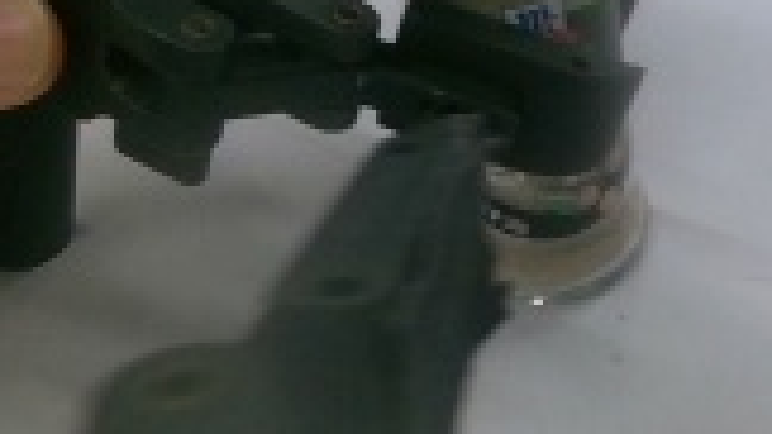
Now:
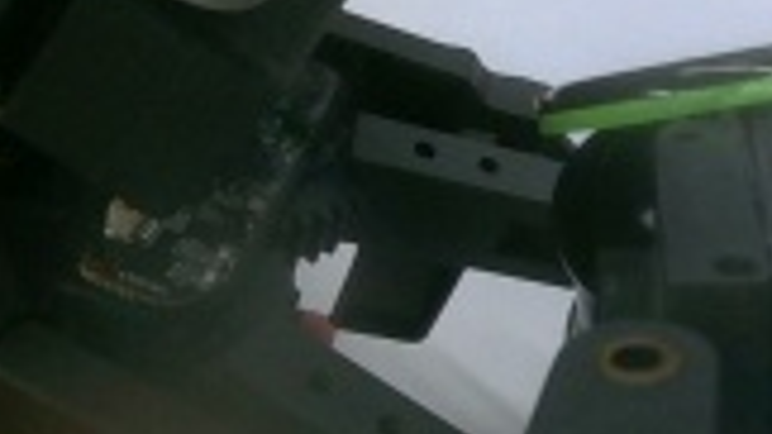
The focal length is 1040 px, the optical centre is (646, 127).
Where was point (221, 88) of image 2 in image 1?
out of view
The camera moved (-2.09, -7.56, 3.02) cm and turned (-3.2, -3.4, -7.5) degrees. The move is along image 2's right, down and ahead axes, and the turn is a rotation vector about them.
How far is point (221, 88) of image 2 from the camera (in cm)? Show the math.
Match in image 1: out of view, so can't triangulate
Depth ≈ 9.6 cm
